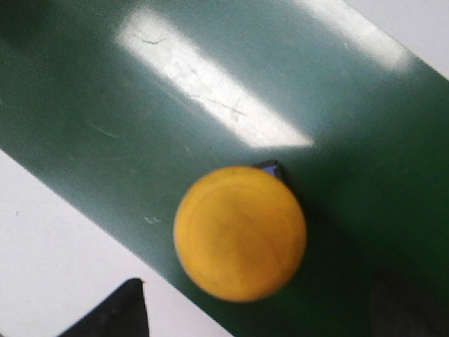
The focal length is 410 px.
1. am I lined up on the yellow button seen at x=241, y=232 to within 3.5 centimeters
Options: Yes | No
Yes
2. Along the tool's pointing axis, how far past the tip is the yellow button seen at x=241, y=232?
0.9 centimeters
